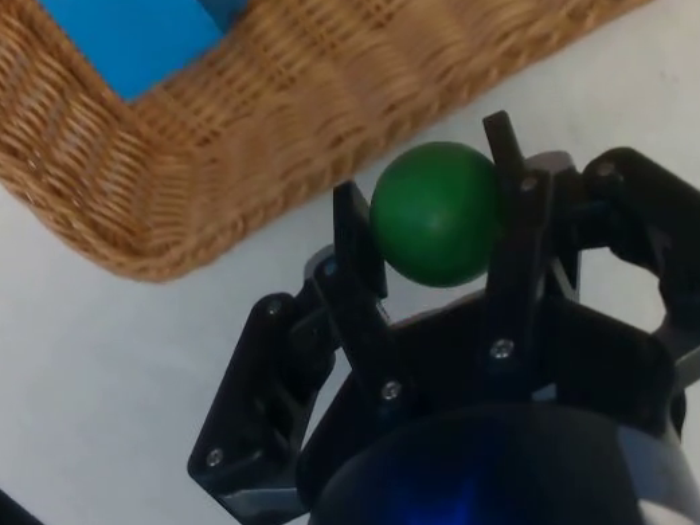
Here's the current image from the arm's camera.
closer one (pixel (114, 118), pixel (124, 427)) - pixel (114, 118)
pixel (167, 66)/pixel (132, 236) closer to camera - pixel (167, 66)
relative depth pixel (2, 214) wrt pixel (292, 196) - 10.5 centimetres
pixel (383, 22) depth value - 33.6 centimetres
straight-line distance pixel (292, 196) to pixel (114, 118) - 10.5 centimetres
